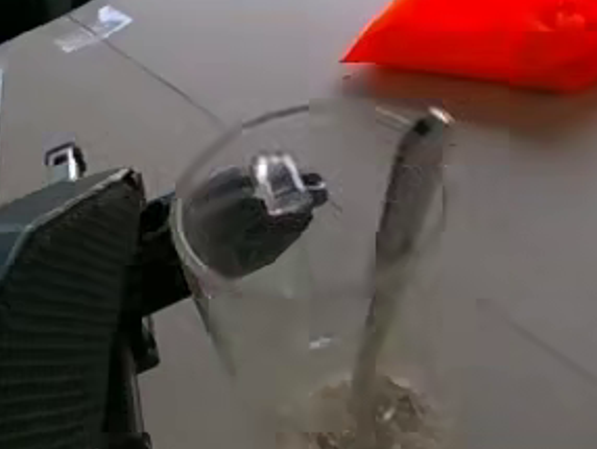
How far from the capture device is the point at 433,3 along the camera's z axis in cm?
51.1

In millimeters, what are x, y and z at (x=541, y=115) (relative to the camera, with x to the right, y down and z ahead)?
(138, -60, 458)

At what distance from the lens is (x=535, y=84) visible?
0.476 metres

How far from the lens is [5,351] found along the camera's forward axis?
0.230ft

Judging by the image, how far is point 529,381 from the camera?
0.338 metres

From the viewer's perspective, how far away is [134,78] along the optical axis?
614 mm

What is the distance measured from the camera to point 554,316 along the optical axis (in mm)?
357

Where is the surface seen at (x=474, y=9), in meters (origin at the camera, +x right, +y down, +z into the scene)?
(0.108, -0.130, 0.495)

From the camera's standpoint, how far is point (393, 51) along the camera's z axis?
1.712 ft

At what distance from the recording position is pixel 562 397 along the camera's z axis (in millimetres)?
330
